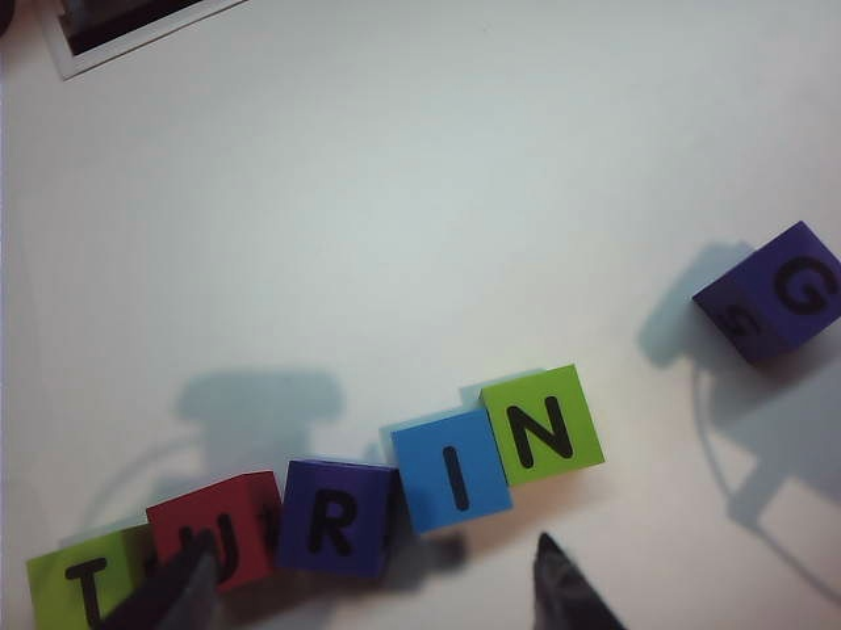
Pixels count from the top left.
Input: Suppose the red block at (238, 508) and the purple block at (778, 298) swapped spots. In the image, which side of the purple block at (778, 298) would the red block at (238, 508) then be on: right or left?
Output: Right.
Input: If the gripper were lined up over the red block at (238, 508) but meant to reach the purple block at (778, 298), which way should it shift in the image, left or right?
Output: Right.
